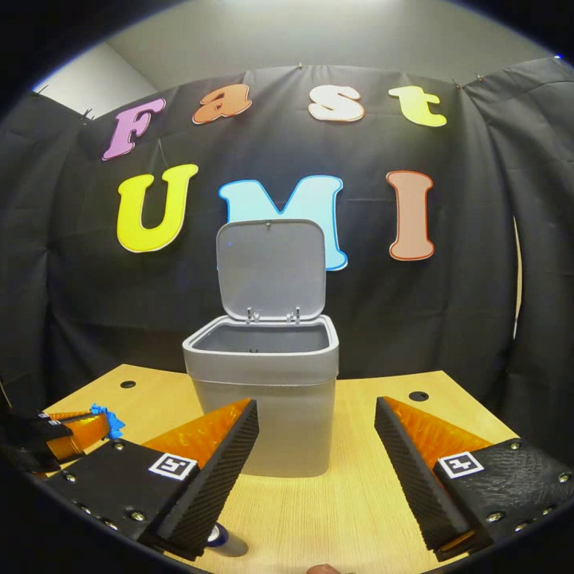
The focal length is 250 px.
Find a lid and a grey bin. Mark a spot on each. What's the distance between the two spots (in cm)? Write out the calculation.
Lid: at (269, 249), depth ≈ 42.4 cm
Grey bin: at (255, 337), depth ≈ 46.6 cm
Offset in the image plane ≈ 18.2 cm
Depth offset = 46.6 - 42.4 = 4.2 cm
Distance = √(offset in the image plane² + depth offset²) = √(18.2² + 4.2²) = 18.7 cm
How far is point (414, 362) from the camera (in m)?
0.752
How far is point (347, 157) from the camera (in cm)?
61.7
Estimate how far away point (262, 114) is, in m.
0.592
